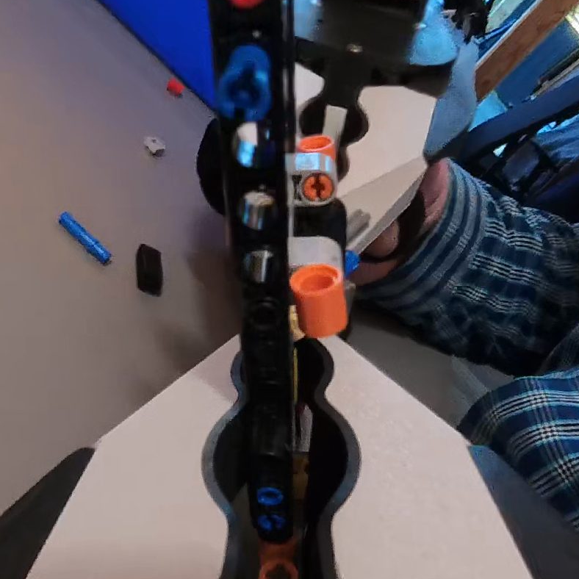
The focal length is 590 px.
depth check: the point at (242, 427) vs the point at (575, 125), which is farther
point at (575, 125)
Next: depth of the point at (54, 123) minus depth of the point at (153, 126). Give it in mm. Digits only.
-64
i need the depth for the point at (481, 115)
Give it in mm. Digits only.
4064
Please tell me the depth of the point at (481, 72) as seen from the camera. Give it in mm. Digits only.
3746
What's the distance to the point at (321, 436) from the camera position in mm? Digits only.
99
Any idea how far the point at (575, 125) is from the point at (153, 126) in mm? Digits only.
2473
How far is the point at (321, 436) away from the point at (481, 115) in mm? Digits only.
4280
